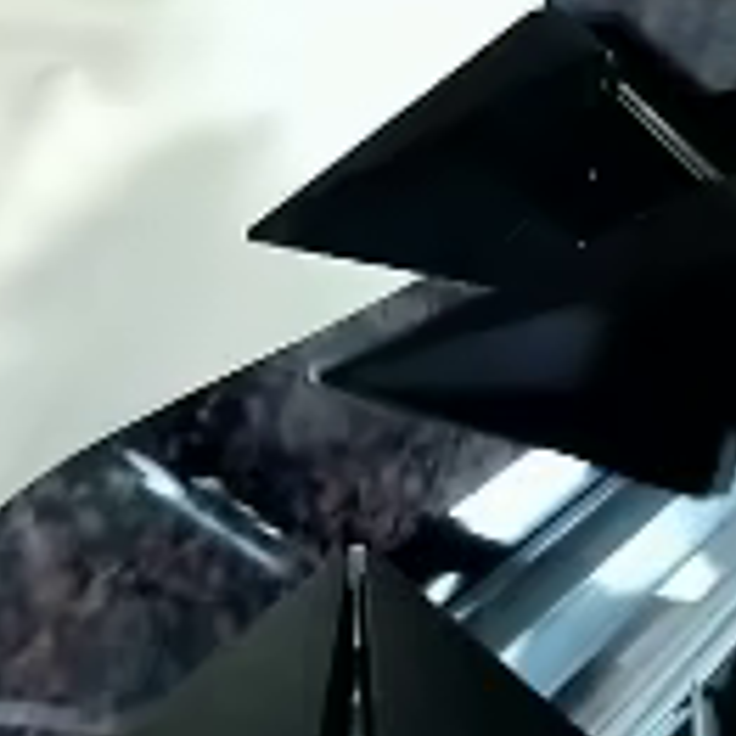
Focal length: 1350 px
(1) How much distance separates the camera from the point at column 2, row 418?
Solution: The depth is 35.6 centimeters.
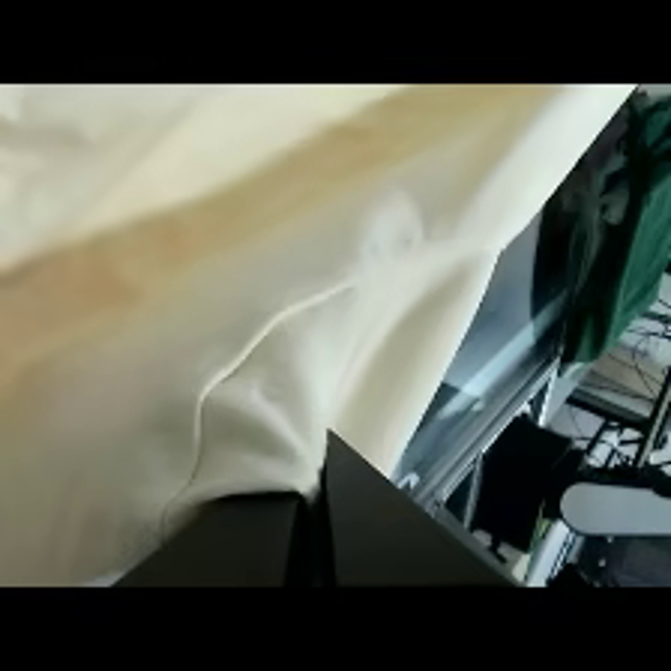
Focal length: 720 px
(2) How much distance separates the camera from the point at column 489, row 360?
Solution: The depth is 74.8 centimeters.
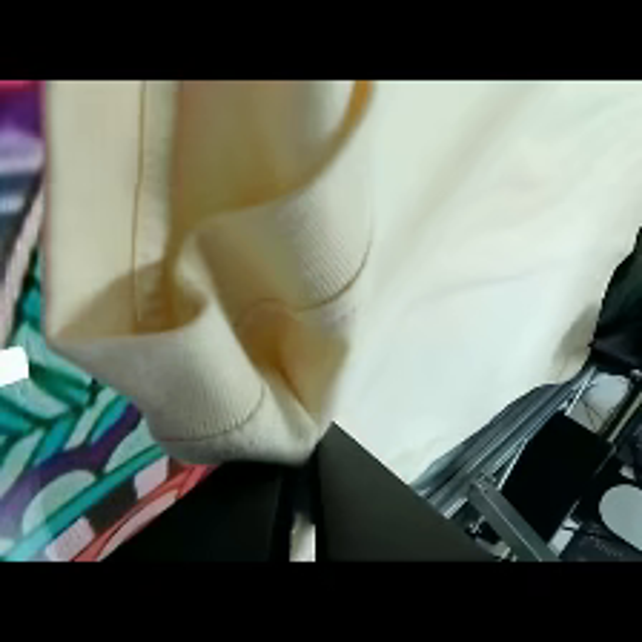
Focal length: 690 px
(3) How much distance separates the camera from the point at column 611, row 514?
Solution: The depth is 70.7 centimeters.
